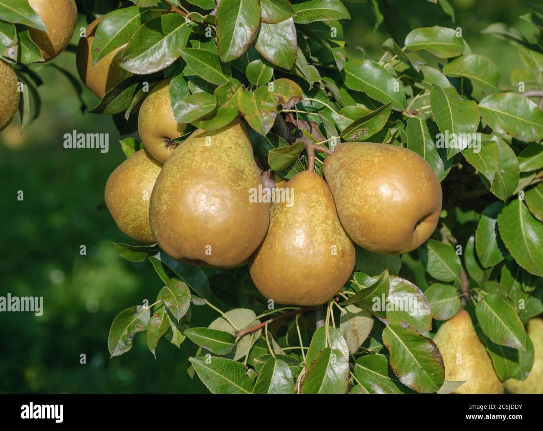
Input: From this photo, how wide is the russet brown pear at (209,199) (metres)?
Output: 0.079
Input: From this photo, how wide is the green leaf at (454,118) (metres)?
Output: 0.033
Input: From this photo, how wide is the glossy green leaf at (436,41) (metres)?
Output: 0.025
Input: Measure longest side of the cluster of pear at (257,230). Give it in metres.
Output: 0.229
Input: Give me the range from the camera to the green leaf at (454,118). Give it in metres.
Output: 0.671
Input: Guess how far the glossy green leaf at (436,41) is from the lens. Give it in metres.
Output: 0.761
